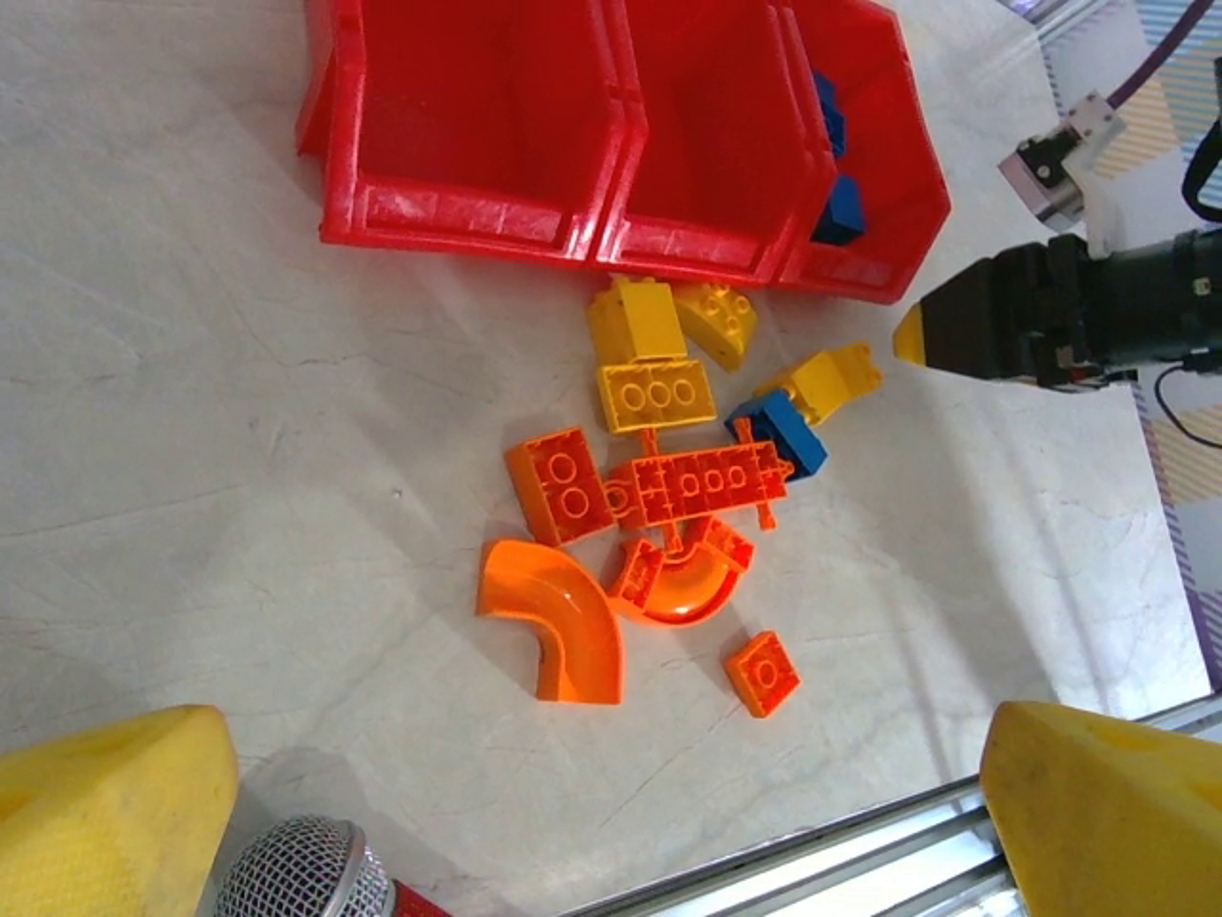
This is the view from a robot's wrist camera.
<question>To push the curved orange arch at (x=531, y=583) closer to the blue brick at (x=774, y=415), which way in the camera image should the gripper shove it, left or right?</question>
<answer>Right.</answer>
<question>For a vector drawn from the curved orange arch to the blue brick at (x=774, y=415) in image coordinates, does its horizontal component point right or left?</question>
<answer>Right.</answer>
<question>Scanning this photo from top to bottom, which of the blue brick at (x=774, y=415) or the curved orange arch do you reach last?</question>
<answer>The curved orange arch.</answer>
